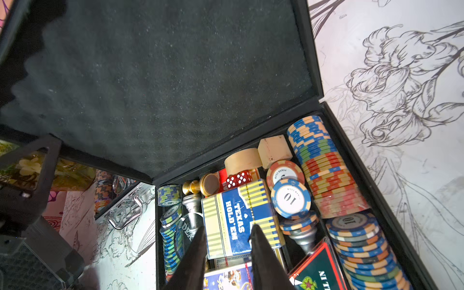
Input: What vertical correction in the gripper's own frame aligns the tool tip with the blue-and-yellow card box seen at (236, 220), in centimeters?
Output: Down by 7.3 centimeters
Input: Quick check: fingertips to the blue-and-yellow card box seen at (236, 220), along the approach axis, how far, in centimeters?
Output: 6.9 centimeters
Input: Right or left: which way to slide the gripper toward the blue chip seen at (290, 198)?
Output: Right
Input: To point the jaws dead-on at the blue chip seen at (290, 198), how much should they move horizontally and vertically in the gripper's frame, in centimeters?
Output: Right by 6.5 centimeters / down by 3.9 centimeters
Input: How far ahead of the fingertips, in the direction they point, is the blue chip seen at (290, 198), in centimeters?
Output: 6.8 centimeters
